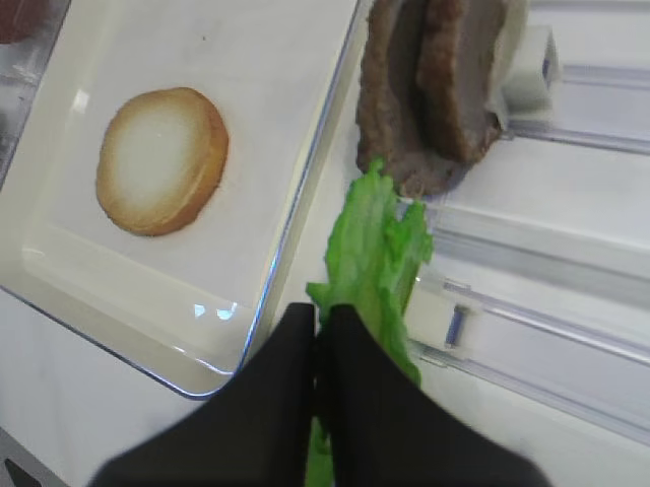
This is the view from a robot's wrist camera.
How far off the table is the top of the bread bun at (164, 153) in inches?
0.8 in
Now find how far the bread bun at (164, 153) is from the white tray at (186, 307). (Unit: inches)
3.8 in
